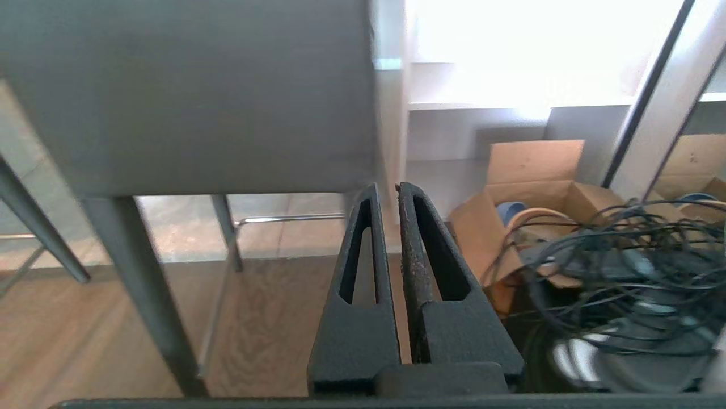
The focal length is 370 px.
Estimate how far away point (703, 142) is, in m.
0.817
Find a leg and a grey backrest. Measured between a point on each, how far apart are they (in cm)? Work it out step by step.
Leg: at (112, 212), depth ≈ 44.7 cm
Grey backrest: at (193, 97), depth ≈ 34.9 cm
Gap across the image ≈ 18.5 cm
Depth gap = 44.7 - 34.9 = 9.8 cm
Total distance = sqrt(gap across the image^2 + depth gap^2) = sqrt(18.5^2 + 9.8^2) = 20.9 cm
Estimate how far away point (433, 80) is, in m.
0.921
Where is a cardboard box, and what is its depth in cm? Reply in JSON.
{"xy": [533, 166], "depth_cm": 91.5}
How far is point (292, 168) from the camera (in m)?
0.394
